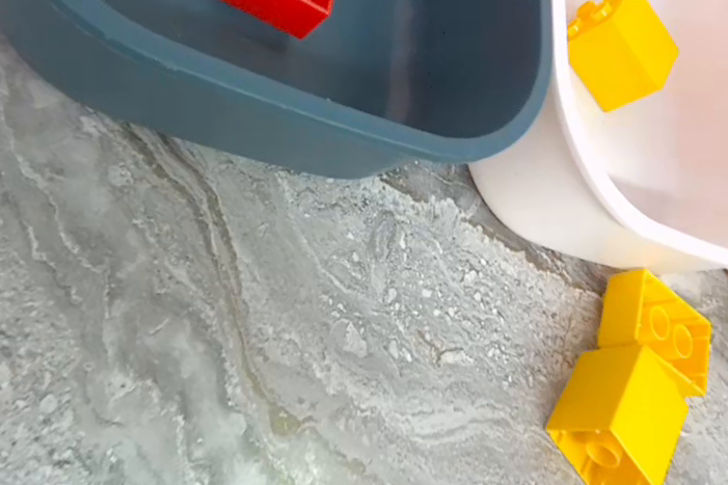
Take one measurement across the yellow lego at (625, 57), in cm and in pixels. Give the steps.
True size ≈ 4.7 cm
Endpoints: (591, 2), (648, 95)
Size in the image = √((648 − 591)² + (95 − 2)²) = 109 px
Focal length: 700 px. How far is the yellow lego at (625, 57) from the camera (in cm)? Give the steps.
Depth = focal length × true size / size in the image = 700 × 4.7 / 109 = 30.2 cm
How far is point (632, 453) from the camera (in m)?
0.25
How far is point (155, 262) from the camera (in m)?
0.20
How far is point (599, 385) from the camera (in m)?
0.27
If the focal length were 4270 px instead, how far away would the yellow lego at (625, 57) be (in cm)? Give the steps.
Depth = focal length × true size / size in the image = 4270 × 4.7 / 109 = 184.1 cm
